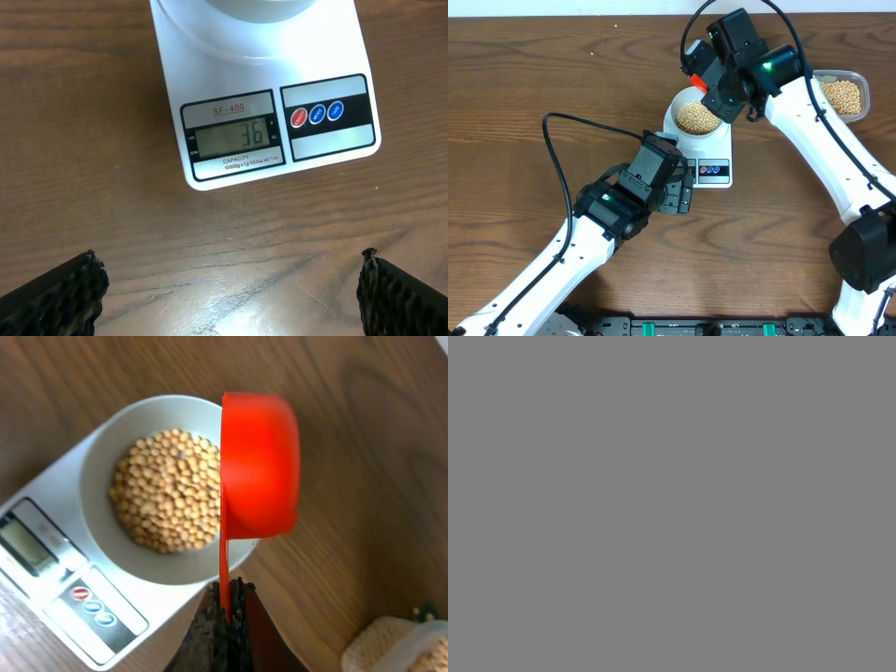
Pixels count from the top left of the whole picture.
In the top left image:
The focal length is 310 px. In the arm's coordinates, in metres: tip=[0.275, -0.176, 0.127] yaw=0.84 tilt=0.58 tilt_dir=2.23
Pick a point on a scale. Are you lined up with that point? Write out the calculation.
Scale: at (255, 91)
Spot straight below the gripper: (212, 232)
Offset right in the picture ≈ 0.028 m
Offset up in the picture ≈ 0.100 m
Picture right, in the arm's axes = (cos(yaw), sin(yaw)) = (cos(0.84), sin(0.84)) = (0.667, 0.745)
Picture up, in the arm's axes = (-sin(yaw), cos(yaw)) = (-0.745, 0.667)
Move = offset right · picture right + offset up · picture up = 0.028 · (0.667, 0.745) + 0.100 · (-0.745, 0.667) = (-0.056, 0.088) m
New position = tip + move = (0.275, -0.176) + (-0.056, 0.088) = (0.219, -0.088) m
Length of the move = √((-0.056)² + 0.088²) = 0.104 m
Lined up (within 0.02 m)? 0.104 ≥ 0.02, so no
